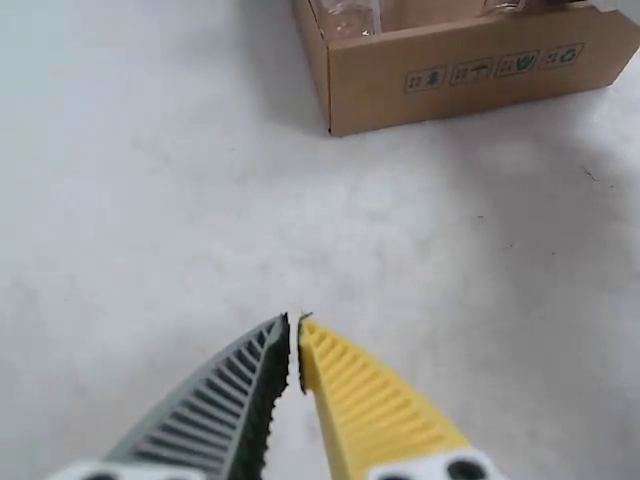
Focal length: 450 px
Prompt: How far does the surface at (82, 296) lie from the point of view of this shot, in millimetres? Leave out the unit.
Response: 199

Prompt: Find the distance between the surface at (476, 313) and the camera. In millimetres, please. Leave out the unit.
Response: 187

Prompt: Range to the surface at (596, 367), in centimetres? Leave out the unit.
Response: 17.5

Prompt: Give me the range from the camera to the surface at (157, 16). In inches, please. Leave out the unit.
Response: 11.6

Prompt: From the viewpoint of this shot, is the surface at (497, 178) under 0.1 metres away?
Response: no

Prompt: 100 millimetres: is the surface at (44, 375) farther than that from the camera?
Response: yes

